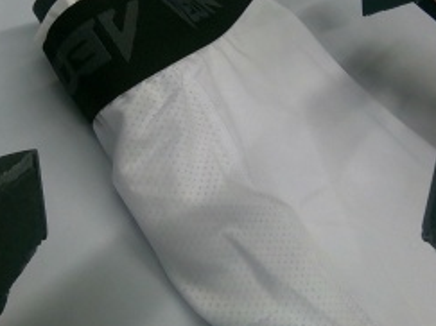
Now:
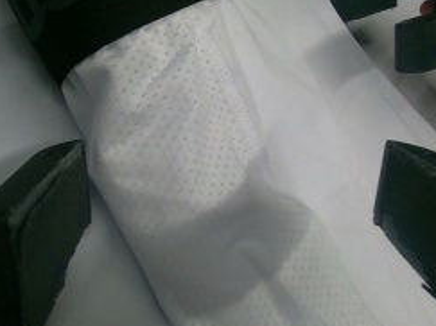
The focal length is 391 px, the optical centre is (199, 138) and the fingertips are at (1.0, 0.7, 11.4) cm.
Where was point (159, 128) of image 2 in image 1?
[158, 149]
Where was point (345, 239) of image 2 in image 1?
[320, 229]
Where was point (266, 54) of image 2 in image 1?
[251, 86]
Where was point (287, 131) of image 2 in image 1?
[268, 146]
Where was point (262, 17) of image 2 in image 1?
[250, 55]
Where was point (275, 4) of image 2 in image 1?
[262, 43]
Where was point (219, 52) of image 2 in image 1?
[204, 91]
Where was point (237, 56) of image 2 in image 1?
[222, 92]
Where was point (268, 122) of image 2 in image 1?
[250, 140]
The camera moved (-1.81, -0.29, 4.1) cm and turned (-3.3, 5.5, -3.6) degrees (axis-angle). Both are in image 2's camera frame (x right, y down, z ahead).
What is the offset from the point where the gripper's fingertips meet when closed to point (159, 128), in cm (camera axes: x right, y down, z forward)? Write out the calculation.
In image 1: (158, 149)
Lens distortion: small
Without the rotation = (158, 149) rotated by (3.3, -5.5, 3.6) degrees = (120, 123)
Shift in x = 120 - 159 = -39 px
Pixels from centre = 120 - 199 = -79 px
Depth = (focal length × move right - pixels from centre × move ahead) / shift = (391 × (-1.81) - (-79) × 4.1) / (-39) = (-707.71 - (-323.9)) / (-39) = -383.81 / (-39) = 9.8 cm
Right of the camera = (x - centre x) × depth / focal length = (159 - 199) × 9.8 / 391 = -1.0 cm
Down from the camera = (y - centre y) × depth / focal length = (128 - 138) × 9.8 / 391 = -0.3 cm
Offset = (right, down, depth) - fingertips = (-1.0, -0.3, 9.8) - (1.0, 0.7, 11.4) = (-2.0, -1.0, -1.6) cm
If I closed now, would that point be between the fingertips? maybe
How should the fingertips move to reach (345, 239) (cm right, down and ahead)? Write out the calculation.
In image 1: (320, 229)
Lens distortion: small
Without the rotation = (320, 229) rotated by (3.3, -5.5, 3.6) degrees = (274, 210)
Shift in x = 274 - 345 = -71 px
Pixels from centre = 274 - 199 = 75 px
Depth = (focal length × move right - pixels from centre × move ahead) / shift = (391 × (-1.81) - 75 × 4.1) / (-71) = (-707.71 - 307.5) / (-71) = -1015.21 / (-71) = 14.3 cm
Right of the camera = (x - centre x) × depth / focal length = (345 - 199) × 14.3 / 391 = 5.3 cm
Down from the camera = (y - centre y) × depth / focal length = (239 - 138) × 14.3 / 391 = 3.7 cm
Offset = (right, down, depth) - fingertips = (5.3, 3.7, 14.3) - (1.0, 0.7, 11.4) = (4.3, 3.0, 2.9) cm
If I closed now, would that point be between the fingertips? no
